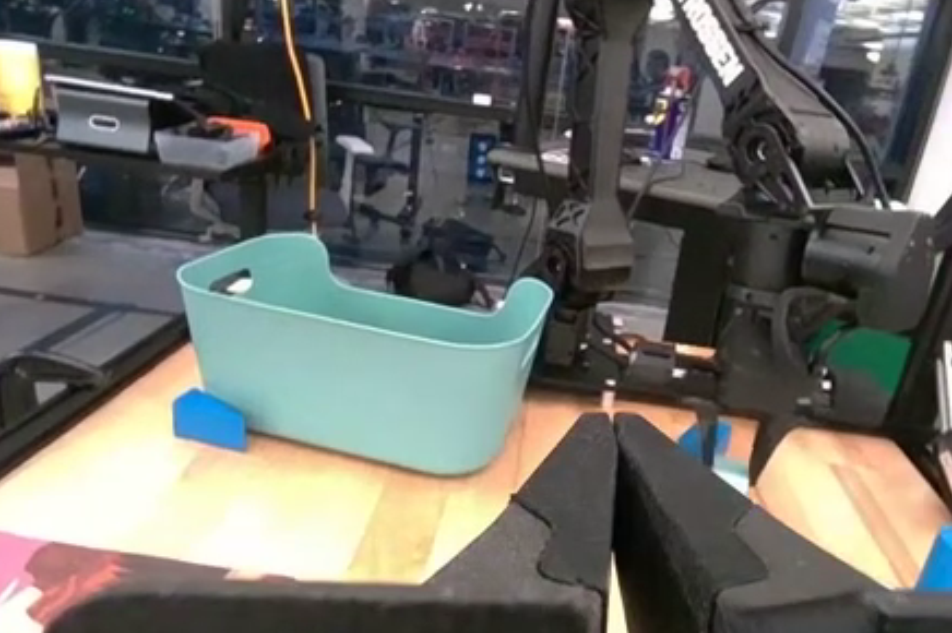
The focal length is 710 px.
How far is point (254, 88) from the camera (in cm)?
238.8
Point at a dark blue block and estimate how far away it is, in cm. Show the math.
Position in the image: (206, 422)
Edge pixels: (174, 409), (246, 427)
Span in pixels = sqrt((246 - 174)^2 + (427 - 409)^2) = 74 px
Real span: about 5.7 cm
Depth = focal length * real span / span in pixels = 710 * 5.7 / 74 = 54.7 cm
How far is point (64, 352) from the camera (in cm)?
229.9
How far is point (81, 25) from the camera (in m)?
3.20
